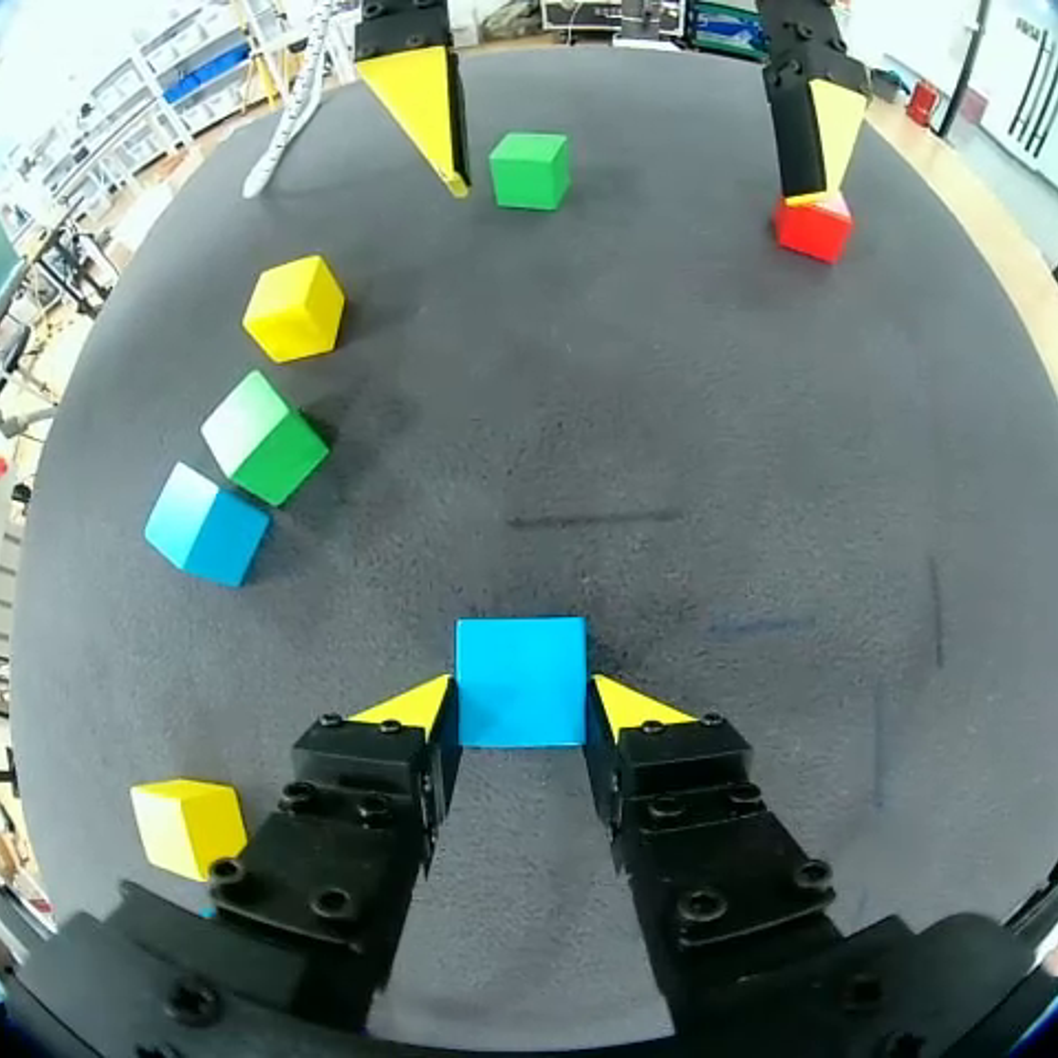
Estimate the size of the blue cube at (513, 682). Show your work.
Actual size ≈ 2.8 cm
Endpoints: (457, 682), (585, 682)
Size in pixels = 585 - 457 = 128 px
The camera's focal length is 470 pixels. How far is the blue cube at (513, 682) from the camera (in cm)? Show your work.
Distance = focal length · actual size / size in pixels = 470 · 2.8 / 128 = 10.3 cm
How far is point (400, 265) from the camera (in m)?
0.184
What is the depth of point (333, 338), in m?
0.169
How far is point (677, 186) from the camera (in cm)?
19.2
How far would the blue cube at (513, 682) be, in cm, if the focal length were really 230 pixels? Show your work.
Distance = focal length · actual size / size in pixels = 230 · 2.8 / 128 = 5.0 cm
